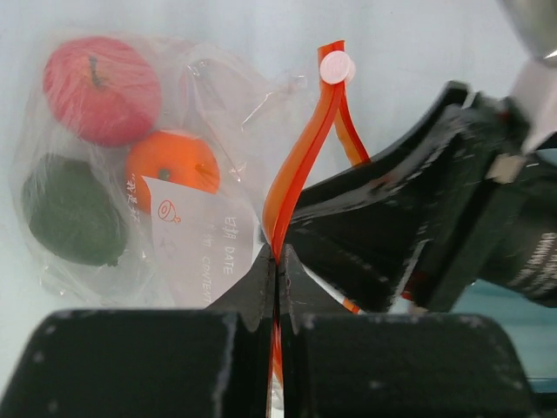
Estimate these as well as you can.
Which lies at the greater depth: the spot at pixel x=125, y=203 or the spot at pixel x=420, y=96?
spot at pixel x=420, y=96
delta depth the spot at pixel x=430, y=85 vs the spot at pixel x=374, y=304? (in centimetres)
22.0
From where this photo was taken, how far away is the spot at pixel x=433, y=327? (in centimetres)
3.2
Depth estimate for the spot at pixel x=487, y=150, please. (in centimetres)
11.4
